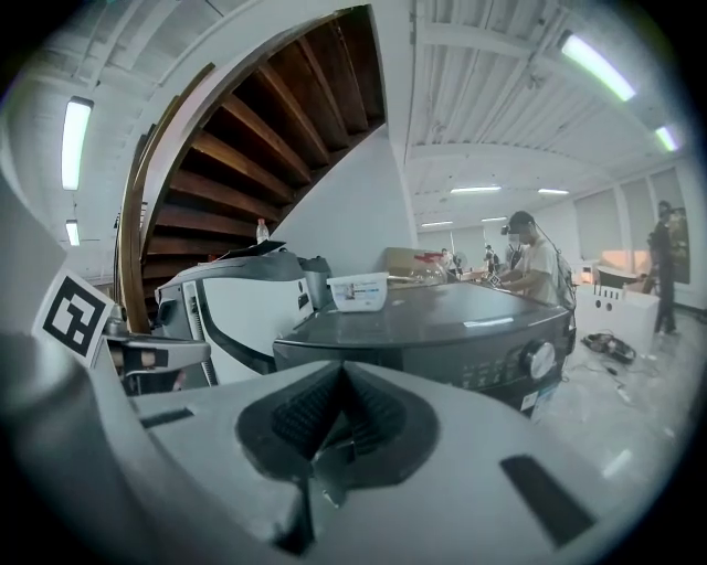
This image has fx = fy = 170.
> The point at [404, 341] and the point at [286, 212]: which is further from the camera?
The point at [286, 212].
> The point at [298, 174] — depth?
53.4 inches.
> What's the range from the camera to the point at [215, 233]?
47.3 inches.
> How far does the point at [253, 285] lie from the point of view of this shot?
19.6 inches.
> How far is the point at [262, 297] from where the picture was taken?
20.0 inches.
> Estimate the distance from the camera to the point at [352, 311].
17.6 inches.
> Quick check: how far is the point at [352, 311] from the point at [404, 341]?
8.7 inches.
